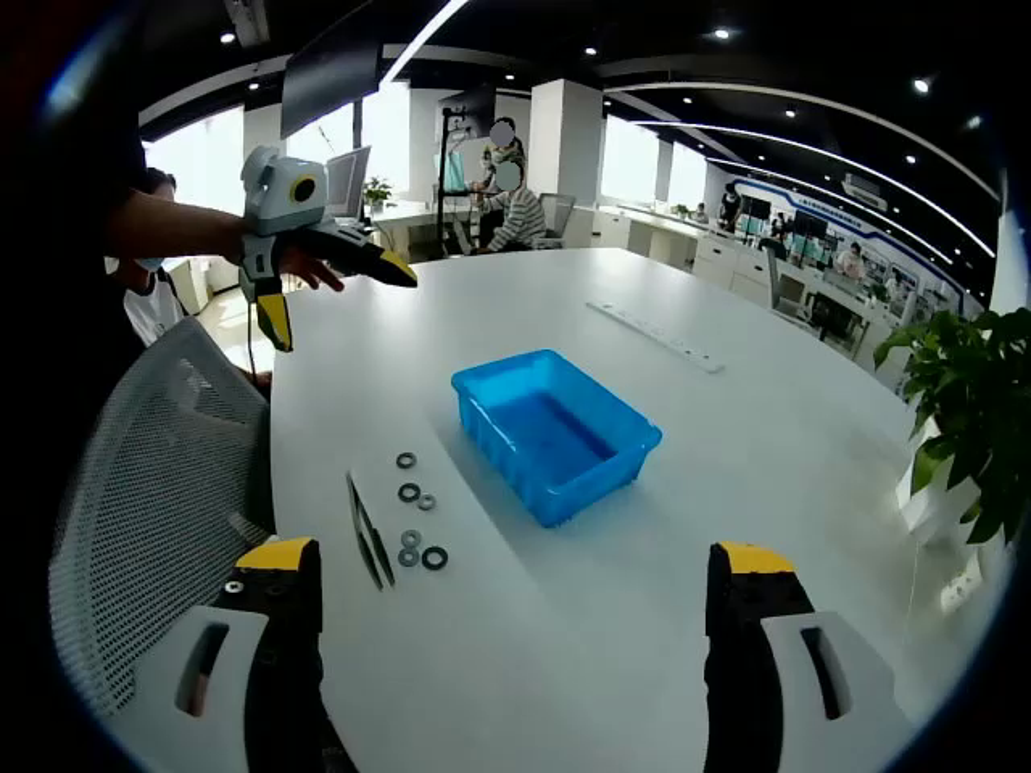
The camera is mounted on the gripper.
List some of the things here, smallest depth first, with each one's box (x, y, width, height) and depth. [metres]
1. metal tweezers: [346, 470, 49, 121]; 0.220 m
2. black ring washer: [398, 483, 22, 19]; 0.269 m
3. blue plastic bin: [451, 349, 211, 178]; 0.329 m
4. white power strip: [586, 301, 139, 73]; 0.494 m
5. computer monitor: [325, 147, 46, 72]; 0.779 m
6. computer monitor: [435, 153, 32, 42]; 1.764 m
7. white cabinet: [730, 274, 40, 34]; 2.068 m
8. white cabinet: [693, 254, 40, 36]; 2.197 m
9. green potted plant: [364, 177, 27, 34]; 2.587 m

